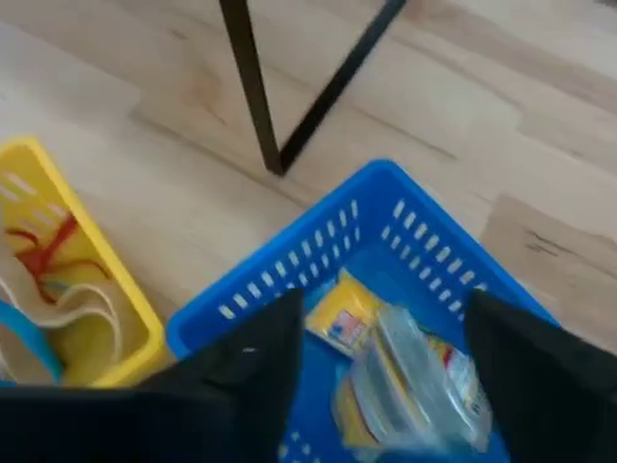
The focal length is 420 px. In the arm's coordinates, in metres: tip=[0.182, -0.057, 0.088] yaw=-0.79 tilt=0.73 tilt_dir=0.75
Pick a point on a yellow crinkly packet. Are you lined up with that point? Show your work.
Yellow crinkly packet: pixel (347, 314)
Where the gripper would land if lowered vertically: (366, 339)
Gap right in the picture ≈ -0.009 m
Gap up in the picture ≈ 0.011 m
Picture right, in the arm's axes = (cos(yaw), sin(yaw)) = (cos(-0.79), sin(-0.79)) = (0.704, -0.710)
Picture up, in the arm's axes = (-sin(yaw), cos(yaw)) = (0.710, 0.704)
Move = gap right * picture right + gap up * picture up = -0.009 * (0.704, -0.710) + 0.011 * (0.710, 0.704) = (0.001, 0.014) m
New position = tip + move = (0.182, -0.057) + (0.001, 0.014) = (0.183, -0.043) m
Length of the move = sqrt(0.001^2 + 0.014^2) = 0.014 m
Lined up (within 0.02 m)? 0.014 < 0.02, so yes
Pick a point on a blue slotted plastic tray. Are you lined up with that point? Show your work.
Blue slotted plastic tray: pixel (377, 211)
Where the gripper would land if lowered vertically: (366, 339)
Gap right in the picture ≈ 0.005 m
Gap up in the picture ≈ 0.057 m
Picture right, in the arm's axes = (cos(yaw), sin(yaw)) = (cos(-0.79), sin(-0.79)) = (0.704, -0.710)
Picture up, in the arm's axes = (-sin(yaw), cos(yaw)) = (0.710, 0.704)
Move = gap right * picture right + gap up * picture up = 0.005 * (0.704, -0.710) + 0.057 * (0.710, 0.704) = (0.044, 0.037) m
New position = tip + move = (0.182, -0.057) + (0.044, 0.037) = (0.226, -0.020) m
Length of the move = sqrt(0.044^2 + 0.037^2) = 0.057 m
Lined up (within 0.02 m)? 0.057 >= 0.02, so no
